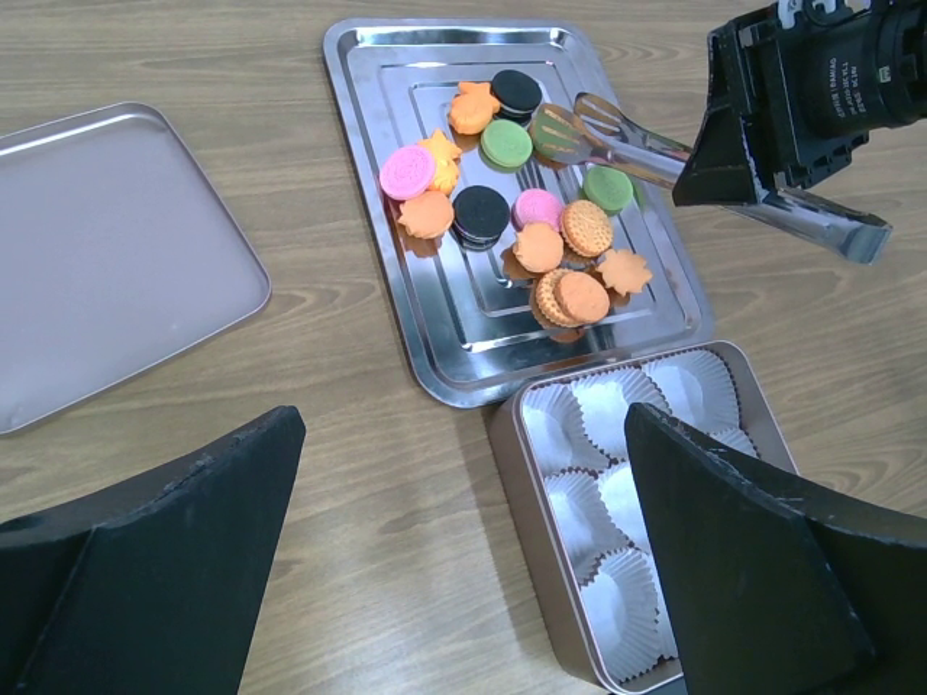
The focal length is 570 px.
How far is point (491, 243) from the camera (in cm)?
44.5
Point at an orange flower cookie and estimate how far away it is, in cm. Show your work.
Location: (474, 107)
Opposite edges: (451, 108), (500, 108)
Span in the image = 500 - 451 = 49 px
Real span ≈ 4.3 cm
Depth = focal length × real span / span in the image = 570 × 4.3 / 49 = 50.0 cm
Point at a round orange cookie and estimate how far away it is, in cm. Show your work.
Location: (587, 225)
Opposite edges: (574, 202), (599, 253)
Span in the image = √((599 - 574)² + (253 - 202)²) = 57 px
Real span ≈ 4.8 cm
Depth = focal length × real span / span in the image = 570 × 4.8 / 57 = 48.0 cm
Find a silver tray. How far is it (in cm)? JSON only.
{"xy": [474, 339], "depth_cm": 41.5}
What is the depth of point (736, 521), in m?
0.090
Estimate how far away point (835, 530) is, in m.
0.068
